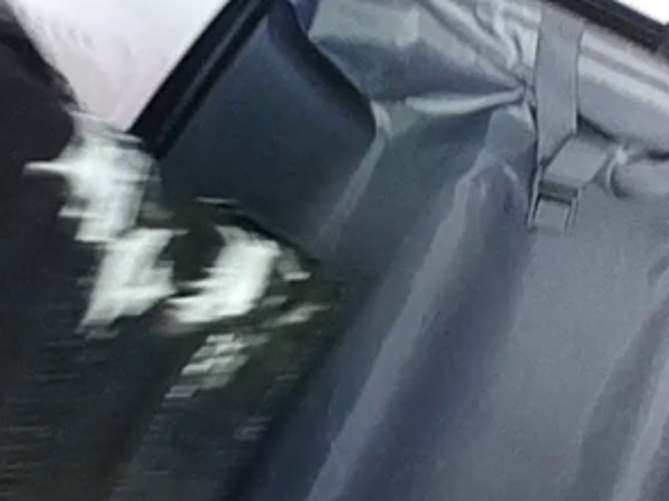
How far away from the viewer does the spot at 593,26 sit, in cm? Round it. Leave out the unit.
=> 36
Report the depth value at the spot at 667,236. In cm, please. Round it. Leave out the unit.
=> 42
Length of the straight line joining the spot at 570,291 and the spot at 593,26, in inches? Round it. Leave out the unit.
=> 5
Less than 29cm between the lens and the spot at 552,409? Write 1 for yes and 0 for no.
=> 0
